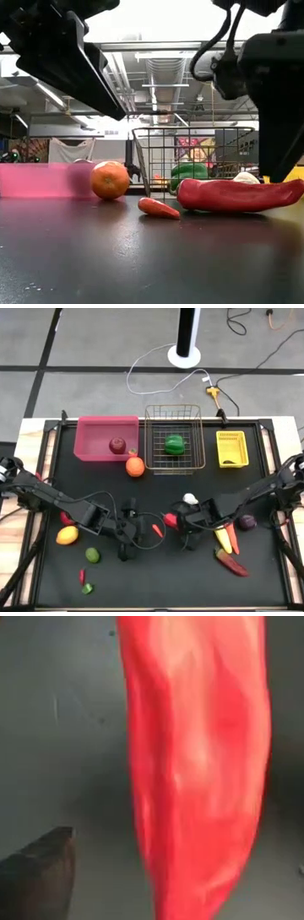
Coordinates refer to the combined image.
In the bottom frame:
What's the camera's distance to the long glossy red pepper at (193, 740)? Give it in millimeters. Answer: 110 millimeters
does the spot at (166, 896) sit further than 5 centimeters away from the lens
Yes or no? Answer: yes
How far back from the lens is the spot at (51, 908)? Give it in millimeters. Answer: 88 millimeters
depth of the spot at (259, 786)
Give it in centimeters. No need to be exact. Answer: 11 centimeters
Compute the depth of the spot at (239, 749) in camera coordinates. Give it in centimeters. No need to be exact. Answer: 11 centimeters
